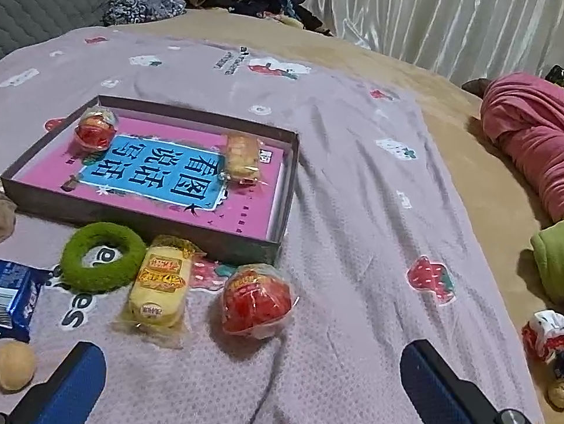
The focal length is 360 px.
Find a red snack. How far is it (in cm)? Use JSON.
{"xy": [257, 301], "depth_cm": 23.0}
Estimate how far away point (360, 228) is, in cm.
38.3
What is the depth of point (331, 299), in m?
0.30
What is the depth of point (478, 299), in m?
0.33
